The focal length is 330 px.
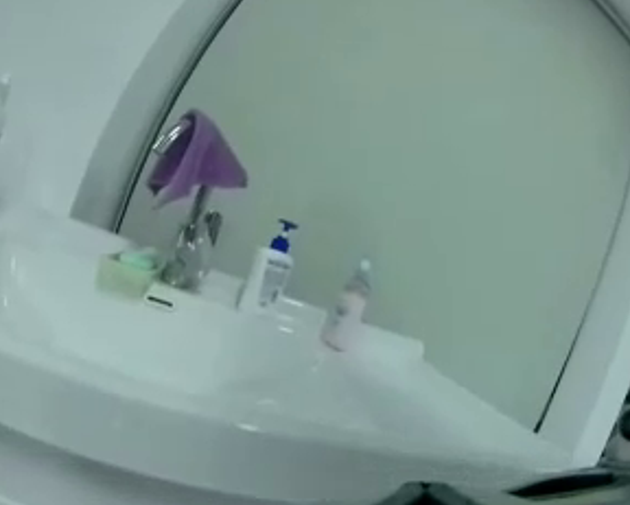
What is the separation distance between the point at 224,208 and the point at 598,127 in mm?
1358

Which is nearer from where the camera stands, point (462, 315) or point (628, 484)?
point (628, 484)

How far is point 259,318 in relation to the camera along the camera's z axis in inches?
22.29

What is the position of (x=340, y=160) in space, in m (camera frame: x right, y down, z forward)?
(0.059, -0.238, 0.872)

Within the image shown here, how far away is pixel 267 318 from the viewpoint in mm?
583

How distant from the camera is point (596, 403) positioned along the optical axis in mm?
784

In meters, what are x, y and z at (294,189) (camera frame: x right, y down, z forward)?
(-0.053, -0.157, 0.858)

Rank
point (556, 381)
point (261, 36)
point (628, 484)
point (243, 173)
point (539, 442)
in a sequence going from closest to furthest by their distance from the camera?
point (628, 484), point (539, 442), point (243, 173), point (261, 36), point (556, 381)

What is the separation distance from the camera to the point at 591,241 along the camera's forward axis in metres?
0.979

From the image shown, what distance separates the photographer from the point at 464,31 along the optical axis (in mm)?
917

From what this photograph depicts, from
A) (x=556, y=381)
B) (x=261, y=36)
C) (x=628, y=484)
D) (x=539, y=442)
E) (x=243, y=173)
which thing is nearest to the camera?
(x=628, y=484)

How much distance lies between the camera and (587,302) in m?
0.976

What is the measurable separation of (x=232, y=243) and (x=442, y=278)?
1.878ft

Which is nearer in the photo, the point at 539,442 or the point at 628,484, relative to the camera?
the point at 628,484

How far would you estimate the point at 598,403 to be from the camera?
78.4 centimetres

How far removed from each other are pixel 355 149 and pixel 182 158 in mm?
504

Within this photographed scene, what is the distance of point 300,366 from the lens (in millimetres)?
519

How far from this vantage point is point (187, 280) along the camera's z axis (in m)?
0.579

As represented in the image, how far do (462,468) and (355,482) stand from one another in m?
0.082

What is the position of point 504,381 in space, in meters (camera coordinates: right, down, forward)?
(0.627, 0.431, 0.930)

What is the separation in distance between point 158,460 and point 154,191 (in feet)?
1.614

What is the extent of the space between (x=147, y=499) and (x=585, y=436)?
4.237 feet

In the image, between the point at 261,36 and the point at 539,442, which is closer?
the point at 539,442
